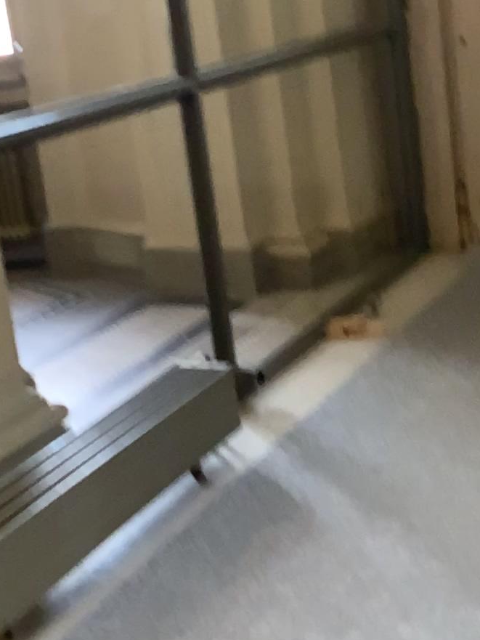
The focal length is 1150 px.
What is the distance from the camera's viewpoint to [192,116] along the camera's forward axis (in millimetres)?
3803

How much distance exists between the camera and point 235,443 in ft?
12.2

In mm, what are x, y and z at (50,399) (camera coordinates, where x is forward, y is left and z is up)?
(4273, 700, -293)

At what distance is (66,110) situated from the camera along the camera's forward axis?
3.24m

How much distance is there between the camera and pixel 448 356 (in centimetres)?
423

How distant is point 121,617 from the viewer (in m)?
2.79

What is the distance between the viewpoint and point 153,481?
3.19m

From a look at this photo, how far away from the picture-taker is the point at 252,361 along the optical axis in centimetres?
439

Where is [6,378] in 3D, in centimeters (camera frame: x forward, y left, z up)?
(363, 73, -18)

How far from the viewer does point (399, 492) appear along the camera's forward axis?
3.24m

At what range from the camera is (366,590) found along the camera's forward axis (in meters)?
2.78
